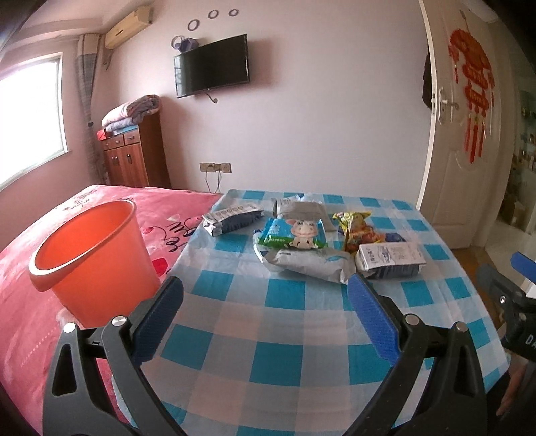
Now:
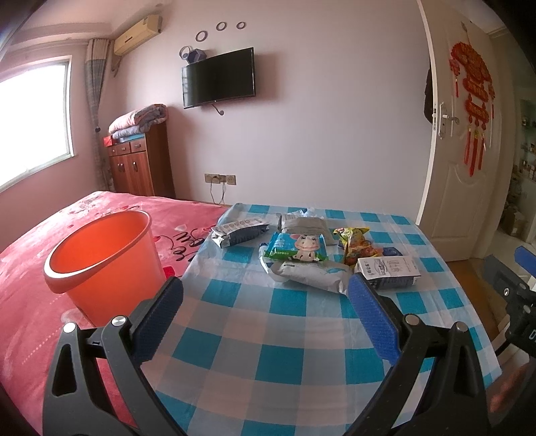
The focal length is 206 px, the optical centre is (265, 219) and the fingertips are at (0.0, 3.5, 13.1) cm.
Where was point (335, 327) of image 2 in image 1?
[337, 321]
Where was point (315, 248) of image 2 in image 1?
[313, 234]
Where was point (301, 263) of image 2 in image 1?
[298, 251]
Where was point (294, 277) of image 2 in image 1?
[291, 267]
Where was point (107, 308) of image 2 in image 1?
[93, 303]
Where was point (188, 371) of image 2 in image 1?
[177, 371]
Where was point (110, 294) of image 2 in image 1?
[95, 289]
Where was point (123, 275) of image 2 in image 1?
[105, 267]
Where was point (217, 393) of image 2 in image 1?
[209, 396]
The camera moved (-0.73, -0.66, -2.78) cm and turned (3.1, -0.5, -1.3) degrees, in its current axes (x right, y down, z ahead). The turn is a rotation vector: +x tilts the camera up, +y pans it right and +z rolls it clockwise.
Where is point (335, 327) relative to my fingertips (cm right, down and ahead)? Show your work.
In image 1: (337, 321)
Lens distortion: too large to triangulate
Depth: about 25.7 cm
Right of the camera: about 10.2 cm
Down from the camera: about 15.8 cm
From the fingertips = (right, down, depth) - fingertips = (10.2, 15.8, 25.7) - (0.0, 3.5, 13.1) = (10.2, 12.3, 12.6) cm
Would the fingertips close on that exact spot? no
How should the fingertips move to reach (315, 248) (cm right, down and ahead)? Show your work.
In image 1: (313, 234)
Lens distortion: small
With the camera's turn undone = (313, 234) rotated by (-3.1, 0.5, 1.3) degrees = (315, 246)
Shift in y = 246 - 248 = -2 px, too small to triangulate
Depth: about 35.3 cm
Right of the camera: about 8.9 cm
Down from the camera: about 5.2 cm
From the fingertips = (right, down, depth) - fingertips = (8.9, 5.2, 35.3) - (0.0, 3.5, 13.1) = (8.9, 1.7, 22.2) cm
Would the fingertips close on that exact spot? no
